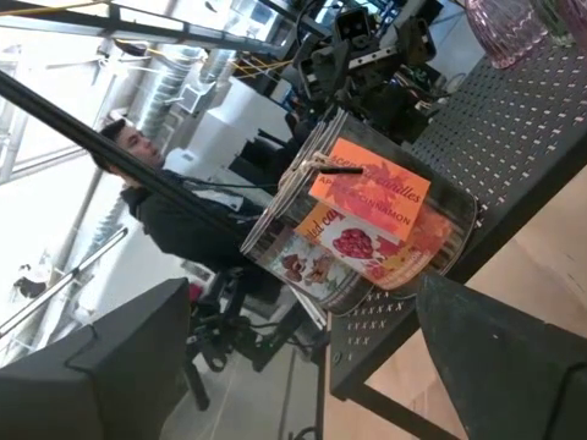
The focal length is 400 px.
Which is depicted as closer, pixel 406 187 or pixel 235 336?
pixel 406 187

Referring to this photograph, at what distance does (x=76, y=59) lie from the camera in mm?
2768

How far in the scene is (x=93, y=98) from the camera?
3019 millimetres

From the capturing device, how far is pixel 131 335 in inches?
2.67

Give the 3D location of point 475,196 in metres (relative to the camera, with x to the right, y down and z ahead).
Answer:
(0.103, -0.014, 0.232)

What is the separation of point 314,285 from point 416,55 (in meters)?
0.380

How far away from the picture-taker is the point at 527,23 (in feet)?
0.943

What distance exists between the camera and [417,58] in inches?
21.24

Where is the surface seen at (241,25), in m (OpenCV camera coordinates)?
(-0.423, -1.578, 3.182)

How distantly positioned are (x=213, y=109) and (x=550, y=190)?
333.4 cm

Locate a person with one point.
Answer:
(173, 224)

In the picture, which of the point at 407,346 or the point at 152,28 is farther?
the point at 152,28

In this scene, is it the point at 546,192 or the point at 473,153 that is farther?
the point at 473,153

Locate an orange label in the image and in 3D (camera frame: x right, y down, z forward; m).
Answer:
(371, 220), at (0.038, 0.000, 0.198)

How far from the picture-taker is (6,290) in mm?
3085

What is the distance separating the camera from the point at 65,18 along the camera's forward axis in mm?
1999

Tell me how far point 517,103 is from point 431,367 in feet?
0.860

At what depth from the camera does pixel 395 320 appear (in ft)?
0.756
